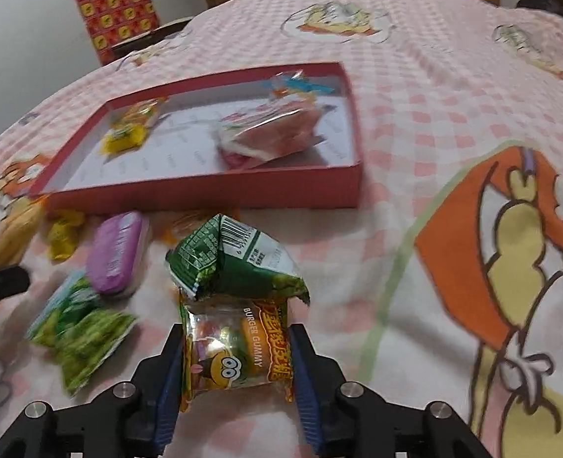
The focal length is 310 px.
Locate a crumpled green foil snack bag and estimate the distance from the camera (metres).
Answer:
(235, 263), 0.114 metres

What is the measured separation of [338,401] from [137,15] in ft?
9.423

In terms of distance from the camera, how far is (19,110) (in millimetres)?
1171

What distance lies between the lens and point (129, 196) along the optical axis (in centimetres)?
19.1

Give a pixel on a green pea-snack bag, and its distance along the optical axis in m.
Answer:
(81,332), 0.127 m

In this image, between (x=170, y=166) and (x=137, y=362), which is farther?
(x=170, y=166)

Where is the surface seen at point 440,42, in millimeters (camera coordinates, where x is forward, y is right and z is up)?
(489, 345, 392)

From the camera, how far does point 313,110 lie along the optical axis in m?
0.192

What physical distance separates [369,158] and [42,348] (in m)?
0.258

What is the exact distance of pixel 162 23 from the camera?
220.8 cm

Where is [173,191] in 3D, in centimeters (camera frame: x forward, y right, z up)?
(18.3, -6.7, 2.5)

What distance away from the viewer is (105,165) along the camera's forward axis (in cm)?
26.1

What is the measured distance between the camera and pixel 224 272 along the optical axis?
113 mm

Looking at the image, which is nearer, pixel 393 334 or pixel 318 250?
pixel 393 334

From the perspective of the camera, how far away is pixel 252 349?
9.9 centimetres

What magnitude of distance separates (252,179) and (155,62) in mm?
611

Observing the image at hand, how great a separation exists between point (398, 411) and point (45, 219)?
1.020ft

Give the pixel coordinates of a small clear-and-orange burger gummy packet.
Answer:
(240, 357)

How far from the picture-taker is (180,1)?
2.403 metres

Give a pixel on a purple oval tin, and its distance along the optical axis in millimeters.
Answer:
(118, 254), 167 millimeters

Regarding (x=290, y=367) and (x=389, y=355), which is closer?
(x=290, y=367)
